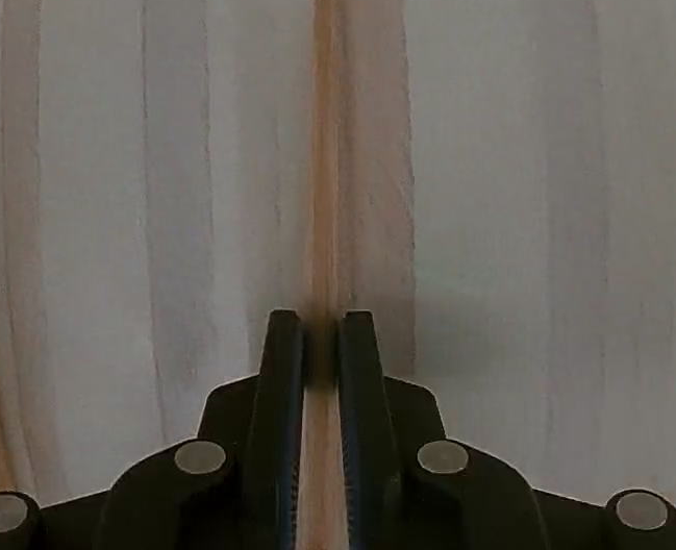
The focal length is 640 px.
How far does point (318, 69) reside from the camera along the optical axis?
0.407ft

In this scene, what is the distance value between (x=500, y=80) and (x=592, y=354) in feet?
0.194

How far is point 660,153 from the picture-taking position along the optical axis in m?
0.117

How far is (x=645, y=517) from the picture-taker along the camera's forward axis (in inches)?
2.63

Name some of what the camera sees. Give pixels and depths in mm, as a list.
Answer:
- light wooden chopstick [326, 139]: 126 mm

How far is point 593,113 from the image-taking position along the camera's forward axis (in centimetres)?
11.8

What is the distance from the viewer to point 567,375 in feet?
0.419

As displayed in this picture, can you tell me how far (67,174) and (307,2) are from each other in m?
0.068

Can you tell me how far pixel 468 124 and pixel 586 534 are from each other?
8.1cm

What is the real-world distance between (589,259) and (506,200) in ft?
0.069

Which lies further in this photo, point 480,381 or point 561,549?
point 480,381

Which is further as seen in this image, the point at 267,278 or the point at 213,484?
the point at 267,278

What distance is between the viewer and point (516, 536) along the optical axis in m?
0.066

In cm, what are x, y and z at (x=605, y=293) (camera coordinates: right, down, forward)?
(5.4, 0.5, 12.4)

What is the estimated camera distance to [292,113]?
5.05 inches

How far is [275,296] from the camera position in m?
0.135

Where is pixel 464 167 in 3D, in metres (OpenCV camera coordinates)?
(0.025, -0.021, 0.124)
